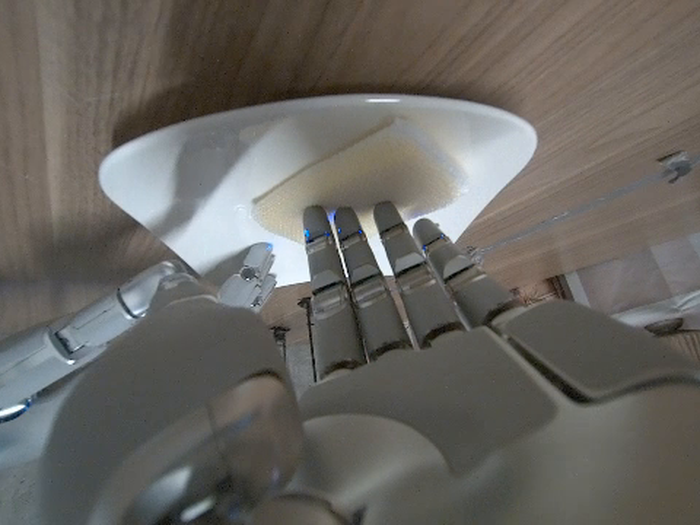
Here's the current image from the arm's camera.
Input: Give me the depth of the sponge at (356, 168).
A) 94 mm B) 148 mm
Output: B
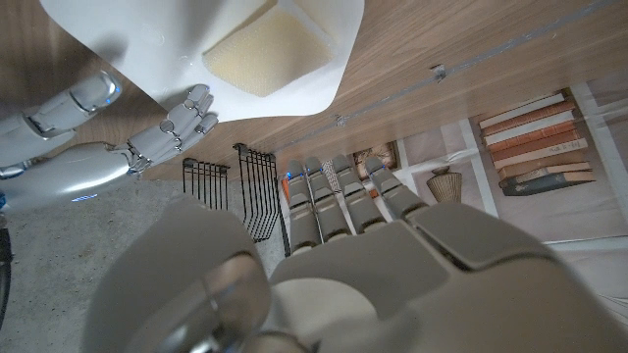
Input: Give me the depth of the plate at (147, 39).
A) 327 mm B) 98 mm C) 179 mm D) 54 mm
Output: C
